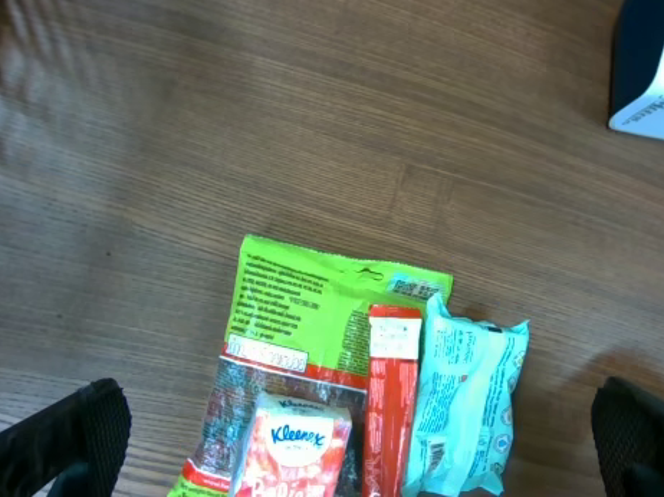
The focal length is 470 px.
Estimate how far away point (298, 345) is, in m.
0.28
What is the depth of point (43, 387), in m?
0.27
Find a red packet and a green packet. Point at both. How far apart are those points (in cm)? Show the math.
Red packet: pixel (395, 322), depth ≈ 28.9 cm
Green packet: pixel (306, 289), depth ≈ 28.6 cm
Difference in the image plane ≈ 5.9 cm
Depth difference = 28.9 - 28.6 = 0.3 cm
Total distance = √(difference in the image plane² + depth difference²) = √(5.9² + 0.3²) = 5.9 cm
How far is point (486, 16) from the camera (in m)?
0.36
